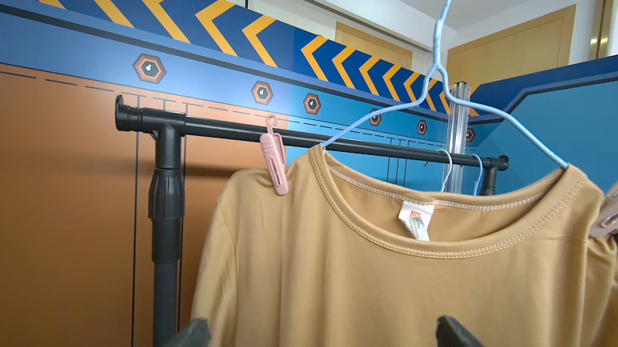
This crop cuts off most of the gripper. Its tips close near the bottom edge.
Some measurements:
gripper line-up move for the pink plastic clothespin at column 271, row 142 (cm):
5 left, then 0 up
the pale yellow t-shirt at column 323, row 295 along-axis offset from the jaw tips (cm):
12
forward gripper travel left to the pink plastic clothespin at column 271, row 142 (cm):
19
